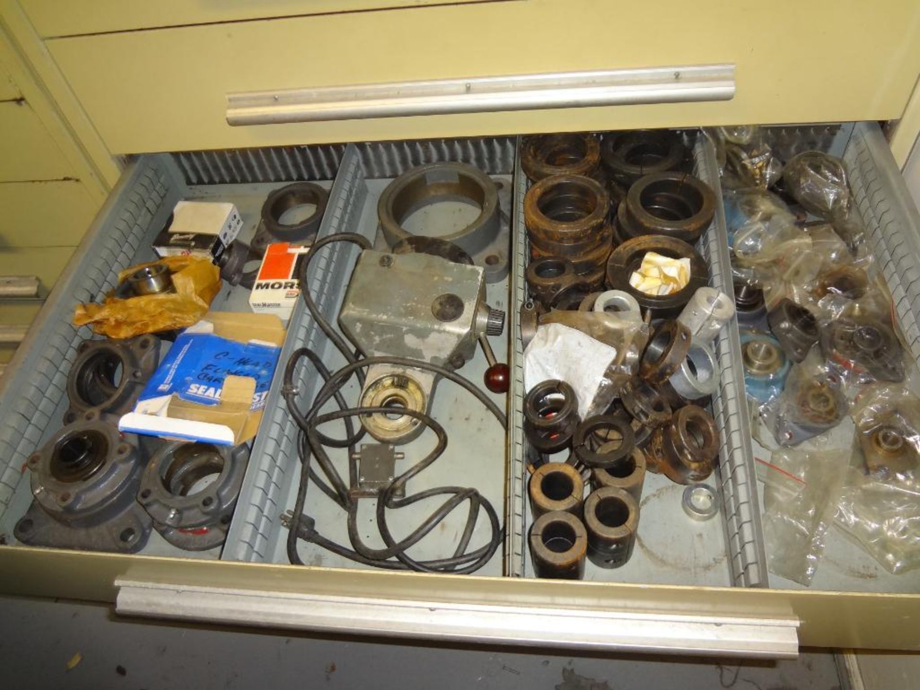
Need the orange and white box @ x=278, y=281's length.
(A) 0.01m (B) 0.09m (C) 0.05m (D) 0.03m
B
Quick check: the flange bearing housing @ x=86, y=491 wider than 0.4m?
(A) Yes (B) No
B
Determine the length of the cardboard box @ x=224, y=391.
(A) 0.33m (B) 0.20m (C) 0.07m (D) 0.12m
B
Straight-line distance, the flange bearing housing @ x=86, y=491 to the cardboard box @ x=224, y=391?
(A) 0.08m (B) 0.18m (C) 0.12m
B
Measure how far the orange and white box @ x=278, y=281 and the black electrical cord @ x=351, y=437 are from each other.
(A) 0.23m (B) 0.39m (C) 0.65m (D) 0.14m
A
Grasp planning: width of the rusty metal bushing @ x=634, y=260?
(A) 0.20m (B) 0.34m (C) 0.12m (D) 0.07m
C
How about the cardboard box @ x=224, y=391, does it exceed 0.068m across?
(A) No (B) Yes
B
